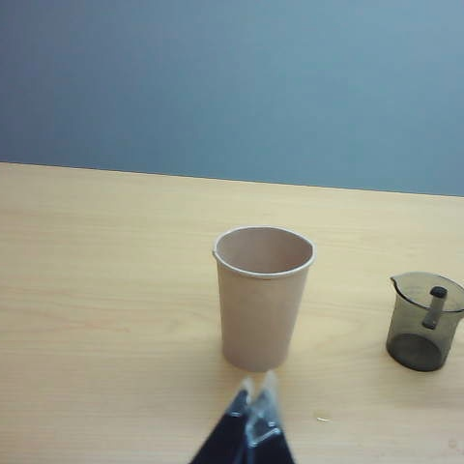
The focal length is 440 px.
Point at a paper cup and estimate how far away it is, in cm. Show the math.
Pixel: (263, 261)
Edges: (232, 362), (271, 227)
Size in pixels = sqrt((271 - 232)^2 + (362 - 227)^2) = 141 px
Real size ≈ 10.8 cm
Depth = focal length * real size / size in pixels = 440 * 10.8 / 141 = 33.7 cm
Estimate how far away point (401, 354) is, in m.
0.355
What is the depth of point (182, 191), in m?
0.649
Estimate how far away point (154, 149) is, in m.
0.692
